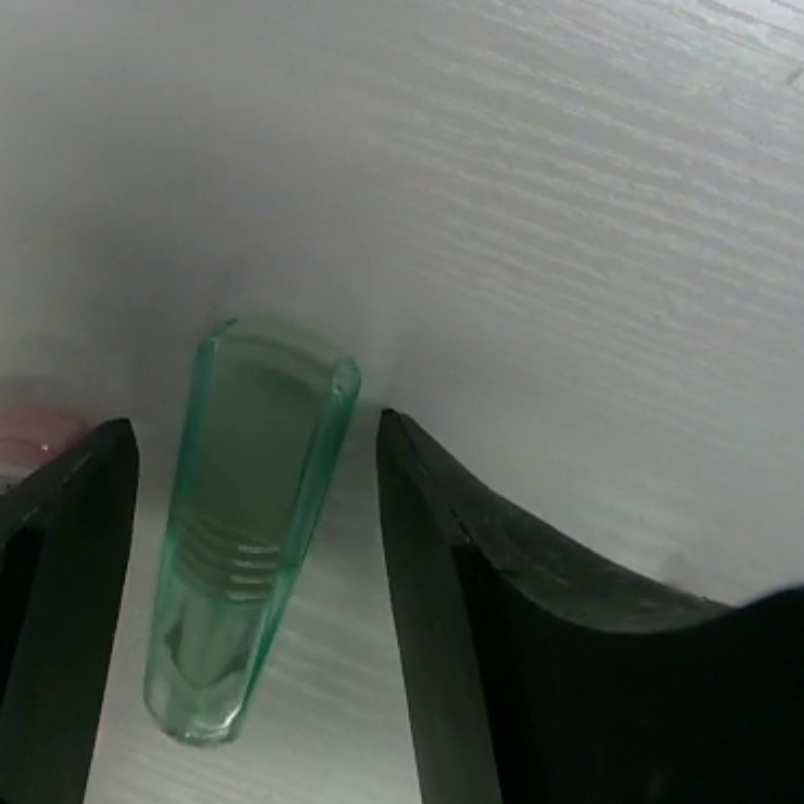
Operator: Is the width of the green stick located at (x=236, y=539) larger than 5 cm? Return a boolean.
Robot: false
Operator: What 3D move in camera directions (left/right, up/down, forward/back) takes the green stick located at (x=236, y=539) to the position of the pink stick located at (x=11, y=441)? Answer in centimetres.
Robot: left by 3.9, then up by 1.7, then back by 0.1
